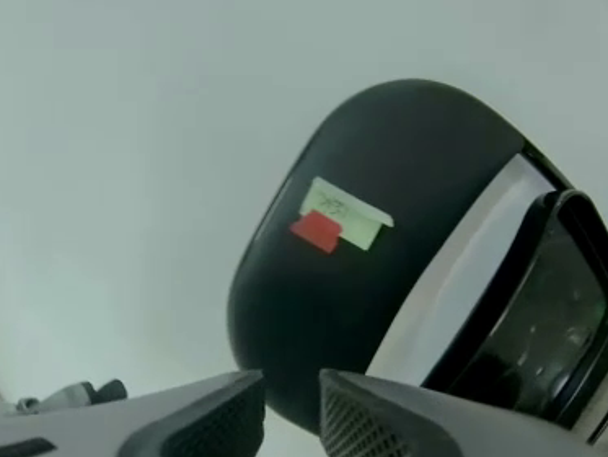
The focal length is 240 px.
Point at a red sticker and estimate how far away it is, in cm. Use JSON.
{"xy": [320, 229], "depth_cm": 25.7}
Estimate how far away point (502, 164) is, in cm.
22.8
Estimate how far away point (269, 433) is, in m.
0.55
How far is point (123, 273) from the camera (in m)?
0.41
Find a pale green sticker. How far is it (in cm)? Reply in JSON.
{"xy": [349, 212], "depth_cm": 25.2}
